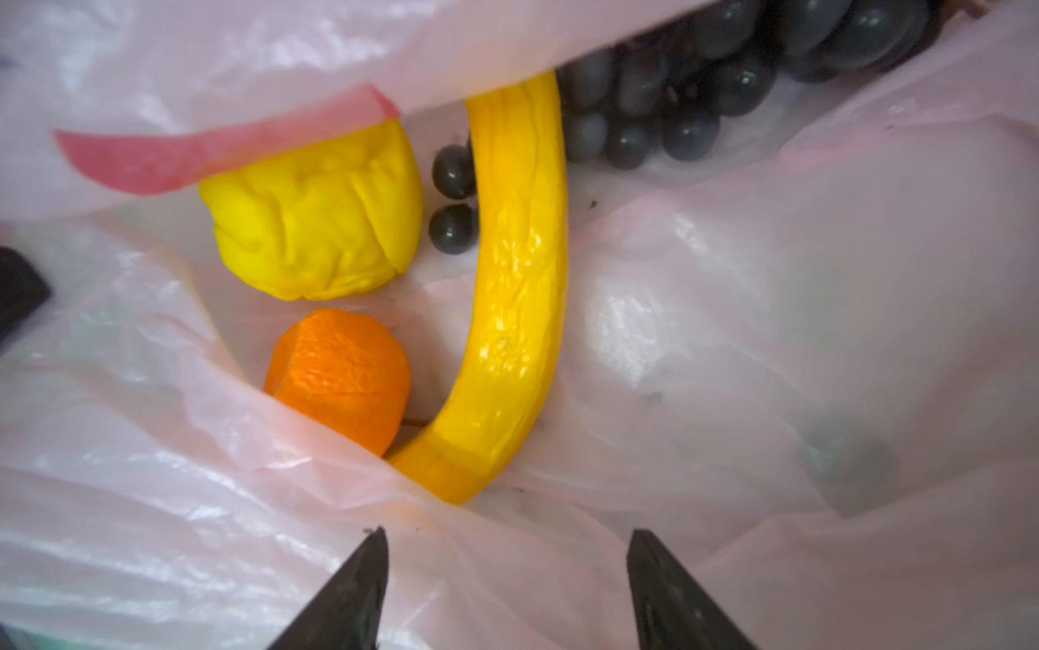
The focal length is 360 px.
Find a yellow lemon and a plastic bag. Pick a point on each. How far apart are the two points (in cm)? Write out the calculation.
Yellow lemon: at (315, 213), depth ≈ 10.8 cm
Plastic bag: at (802, 299), depth ≈ 12.3 cm
Difference in the image plane ≈ 15.9 cm
Depth difference = 12.3 − 10.8 = 1.5 cm
Straight-line distance = √(difference in the image plane² + depth difference²) = √(15.9² + 1.5²) = 16.0 cm
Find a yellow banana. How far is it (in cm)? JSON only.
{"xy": [460, 452], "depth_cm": 11.5}
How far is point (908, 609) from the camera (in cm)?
10.8
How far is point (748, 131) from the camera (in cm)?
13.3
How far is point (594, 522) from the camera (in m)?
0.13
